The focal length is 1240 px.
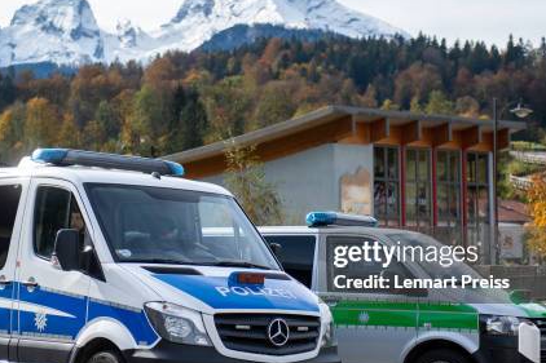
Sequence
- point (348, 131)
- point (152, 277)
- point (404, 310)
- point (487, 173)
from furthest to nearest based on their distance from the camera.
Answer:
point (487, 173) → point (348, 131) → point (404, 310) → point (152, 277)

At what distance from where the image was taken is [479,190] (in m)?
56.2

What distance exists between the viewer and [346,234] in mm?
14038

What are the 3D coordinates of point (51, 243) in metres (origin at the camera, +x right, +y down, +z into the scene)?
(-1.99, 0.56, 11.10)

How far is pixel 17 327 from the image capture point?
11.2 meters

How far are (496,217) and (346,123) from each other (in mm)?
10017

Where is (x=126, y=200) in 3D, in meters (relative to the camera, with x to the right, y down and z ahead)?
(-1.31, 0.17, 11.04)

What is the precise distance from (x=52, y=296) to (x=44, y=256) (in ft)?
1.49

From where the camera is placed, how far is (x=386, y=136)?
159 ft

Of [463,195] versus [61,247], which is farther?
[463,195]

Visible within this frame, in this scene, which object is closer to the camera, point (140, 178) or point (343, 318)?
point (140, 178)

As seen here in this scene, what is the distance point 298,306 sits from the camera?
34.4 feet

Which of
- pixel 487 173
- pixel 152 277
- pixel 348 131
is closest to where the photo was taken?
pixel 152 277

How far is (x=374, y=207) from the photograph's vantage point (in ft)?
161

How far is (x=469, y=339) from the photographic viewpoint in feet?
42.8

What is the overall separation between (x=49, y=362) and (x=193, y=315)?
5.25 ft

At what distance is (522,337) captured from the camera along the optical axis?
8431 millimetres

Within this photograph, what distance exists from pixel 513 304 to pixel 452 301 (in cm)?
76

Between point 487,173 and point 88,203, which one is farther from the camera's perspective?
point 487,173

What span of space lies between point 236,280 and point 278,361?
769 millimetres

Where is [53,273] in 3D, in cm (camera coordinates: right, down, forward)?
(-192, 81, 1085)

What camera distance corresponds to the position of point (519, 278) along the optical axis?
41316 mm

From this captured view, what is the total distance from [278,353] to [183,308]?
915 mm
